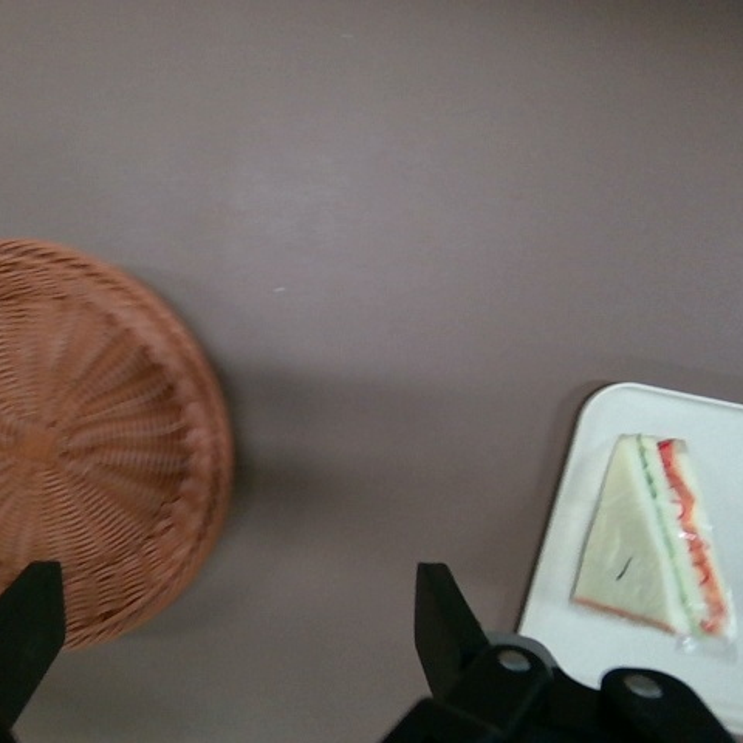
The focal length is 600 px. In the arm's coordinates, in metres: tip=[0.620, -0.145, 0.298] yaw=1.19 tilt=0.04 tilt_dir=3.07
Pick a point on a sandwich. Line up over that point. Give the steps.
Sandwich: at (655, 534)
Going straight down, the gripper lands at: (275, 398)
Offset right in the picture ≈ 0.299 m
Offset up in the picture ≈ -0.111 m
Picture right, in the arm's axes = (cos(yaw), sin(yaw)) = (cos(1.19), sin(1.19)) = (0.372, 0.928)
Picture up, in the arm's axes = (-sin(yaw), cos(yaw)) = (-0.928, 0.372)
Move = offset right · picture right + offset up · picture up = 0.299 · (0.372, 0.928) + (-0.111) · (-0.928, 0.372) = (0.214, 0.236) m
Target = tip + move = (0.620, -0.145) + (0.214, 0.236) = (0.834, 0.091) m
Distance to move = √(0.214² + 0.236²) = 0.319 m
Lined up already (within 0.02 m)? 0.319 ≥ 0.02, so no
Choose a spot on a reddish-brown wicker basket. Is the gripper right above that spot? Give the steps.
Reddish-brown wicker basket: at (23, 434)
Going straight down, the gripper lands at: (275, 398)
Offset right in the picture ≈ -0.192 m
Offset up in the picture ≈ -0.025 m
Picture right, in the arm's axes = (cos(yaw), sin(yaw)) = (cos(1.19), sin(1.19)) = (0.372, 0.928)
Picture up, in the arm's axes = (-sin(yaw), cos(yaw)) = (-0.928, 0.372)
Move = offset right · picture right + offset up · picture up = -0.192 · (0.372, 0.928) + (-0.025) · (-0.928, 0.372) = (-0.048, -0.187) m
Target = tip + move = (0.620, -0.145) + (-0.048, -0.187) = (0.572, -0.332) m
Distance to move = √((-0.048)² + (-0.187)²) = 0.193 m
Lined up (within 0.02 m)? 0.193 ≥ 0.02, so no
